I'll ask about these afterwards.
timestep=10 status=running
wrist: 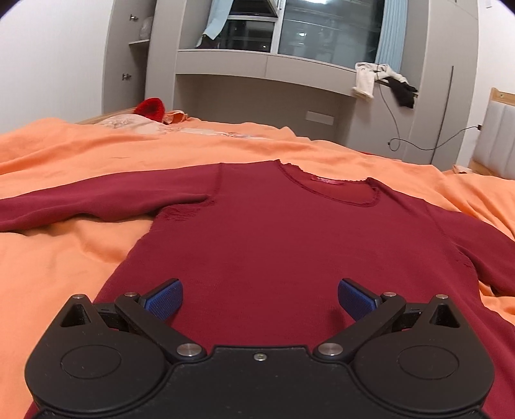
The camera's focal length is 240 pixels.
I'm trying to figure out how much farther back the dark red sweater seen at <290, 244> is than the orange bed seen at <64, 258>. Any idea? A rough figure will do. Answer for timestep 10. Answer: Close to 83 mm.
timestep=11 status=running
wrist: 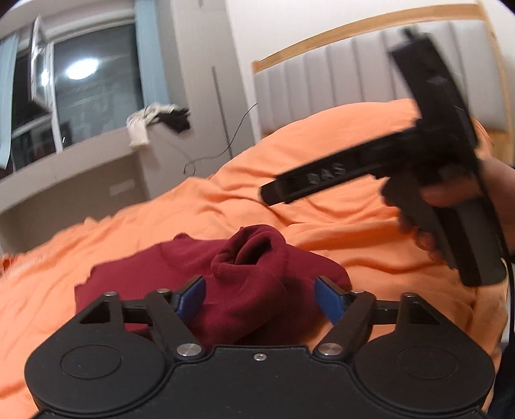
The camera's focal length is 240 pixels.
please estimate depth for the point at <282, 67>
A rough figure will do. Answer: The point at <282, 67> sits about 1225 mm away.
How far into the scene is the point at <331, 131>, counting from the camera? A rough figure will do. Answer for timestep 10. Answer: That's 2079 mm.
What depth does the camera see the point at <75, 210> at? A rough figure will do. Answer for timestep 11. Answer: I'd estimate 1722 mm.
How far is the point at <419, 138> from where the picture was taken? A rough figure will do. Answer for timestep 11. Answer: Close to 115 mm.
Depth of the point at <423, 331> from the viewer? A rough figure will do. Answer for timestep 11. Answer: Looks like 61 mm.
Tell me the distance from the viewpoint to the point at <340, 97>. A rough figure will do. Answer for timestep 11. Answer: 1015 mm or so.
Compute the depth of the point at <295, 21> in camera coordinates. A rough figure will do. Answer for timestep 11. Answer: Looks like 1203 mm.
